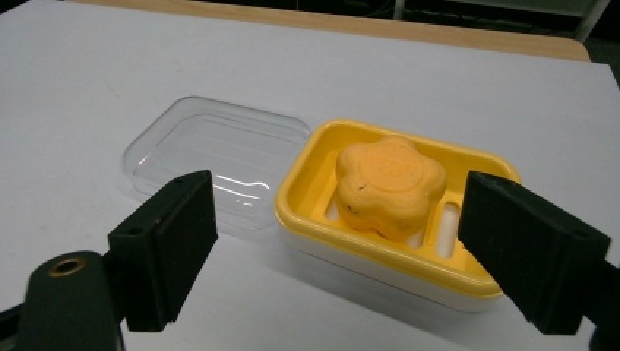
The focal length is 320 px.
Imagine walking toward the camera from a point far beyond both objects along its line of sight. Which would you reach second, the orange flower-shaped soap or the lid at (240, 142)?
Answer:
The orange flower-shaped soap.
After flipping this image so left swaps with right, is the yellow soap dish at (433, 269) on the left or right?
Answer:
Left.
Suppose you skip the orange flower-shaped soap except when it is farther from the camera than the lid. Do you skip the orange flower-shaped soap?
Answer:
Yes.
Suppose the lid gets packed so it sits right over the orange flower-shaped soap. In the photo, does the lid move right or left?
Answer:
Right.
